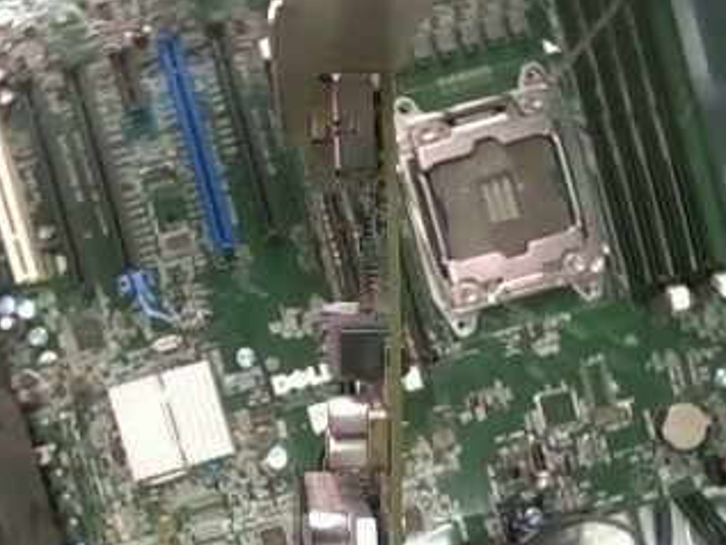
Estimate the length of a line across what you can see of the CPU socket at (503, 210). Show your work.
Physical size ≈ 8.3 cm
Edge pixels: (474, 101), (526, 293)
Size in the image = √((526 - 474)² + (293 - 101)²) = 199 px
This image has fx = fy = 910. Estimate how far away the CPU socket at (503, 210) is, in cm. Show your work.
Depth = focal length × physical size / size in the image = 910 × 8.3 / 199 = 38.0 cm
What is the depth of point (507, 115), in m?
0.376
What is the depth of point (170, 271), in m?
0.381
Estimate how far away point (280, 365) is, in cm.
38.4
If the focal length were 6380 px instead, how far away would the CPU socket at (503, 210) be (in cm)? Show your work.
Depth = focal length × physical size / size in the image = 6380 × 8.3 / 199 = 266.1 cm
